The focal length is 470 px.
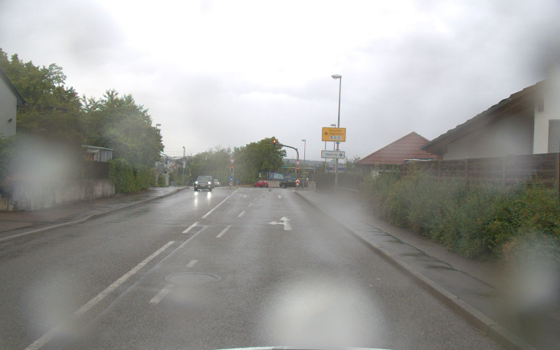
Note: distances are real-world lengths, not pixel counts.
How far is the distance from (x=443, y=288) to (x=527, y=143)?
34.6ft

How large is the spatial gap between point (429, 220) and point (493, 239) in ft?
12.2

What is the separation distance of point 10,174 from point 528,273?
15.3 m

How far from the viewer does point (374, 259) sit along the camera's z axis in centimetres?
851

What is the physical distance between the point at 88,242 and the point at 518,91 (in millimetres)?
11501

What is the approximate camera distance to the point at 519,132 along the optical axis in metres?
14.8

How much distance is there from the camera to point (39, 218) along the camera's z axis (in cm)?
1416

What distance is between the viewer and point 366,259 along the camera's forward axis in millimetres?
8638

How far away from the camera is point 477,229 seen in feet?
27.5

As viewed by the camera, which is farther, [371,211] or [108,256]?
[371,211]

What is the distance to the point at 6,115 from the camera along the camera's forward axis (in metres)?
20.4

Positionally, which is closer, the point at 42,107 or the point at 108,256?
the point at 108,256

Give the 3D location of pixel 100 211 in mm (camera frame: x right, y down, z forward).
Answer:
(-6736, 1366, 17267)

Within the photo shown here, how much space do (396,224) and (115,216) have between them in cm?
968

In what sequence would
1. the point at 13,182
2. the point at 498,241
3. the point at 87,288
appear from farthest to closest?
the point at 13,182
the point at 498,241
the point at 87,288

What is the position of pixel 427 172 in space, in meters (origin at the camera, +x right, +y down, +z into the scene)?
(4.05, 0.01, 13.35)

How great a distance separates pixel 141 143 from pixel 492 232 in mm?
25852

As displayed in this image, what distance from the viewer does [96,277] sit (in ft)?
22.3

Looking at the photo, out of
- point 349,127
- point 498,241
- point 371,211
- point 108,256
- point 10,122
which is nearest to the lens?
point 498,241

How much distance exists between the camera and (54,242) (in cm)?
1016

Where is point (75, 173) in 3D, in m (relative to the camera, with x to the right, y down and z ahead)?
(-8.64, 0.04, 19.41)

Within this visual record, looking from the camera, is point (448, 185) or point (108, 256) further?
point (448, 185)

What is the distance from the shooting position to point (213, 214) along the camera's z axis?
17889mm
